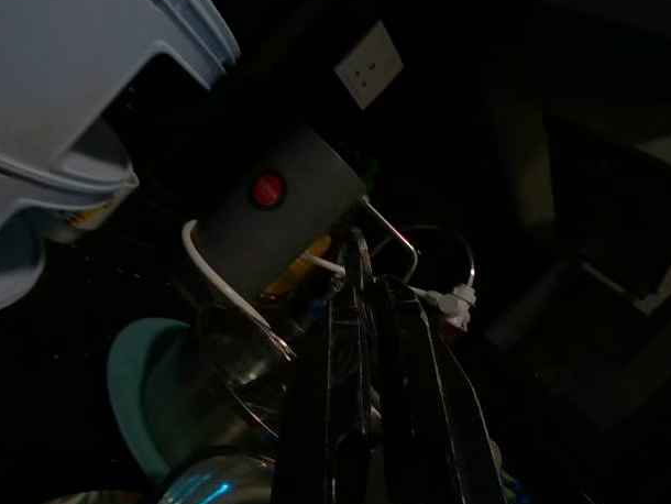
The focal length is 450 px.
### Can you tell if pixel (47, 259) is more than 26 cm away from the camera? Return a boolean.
True

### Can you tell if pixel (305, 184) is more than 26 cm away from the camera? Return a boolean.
True

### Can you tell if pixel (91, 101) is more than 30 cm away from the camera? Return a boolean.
False

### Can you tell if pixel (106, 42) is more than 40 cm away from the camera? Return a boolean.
False

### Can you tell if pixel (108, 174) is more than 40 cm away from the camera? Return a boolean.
False

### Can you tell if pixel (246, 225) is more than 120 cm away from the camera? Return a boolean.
False

